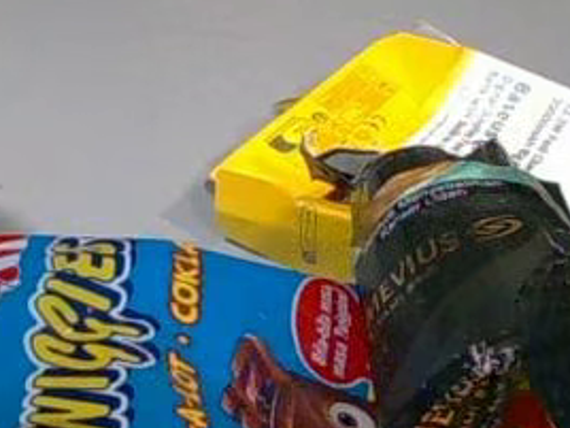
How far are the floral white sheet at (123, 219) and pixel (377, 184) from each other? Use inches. I can't see the floral white sheet here.
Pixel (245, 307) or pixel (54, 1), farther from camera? pixel (54, 1)
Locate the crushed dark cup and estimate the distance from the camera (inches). (445, 282), 6.2 inches
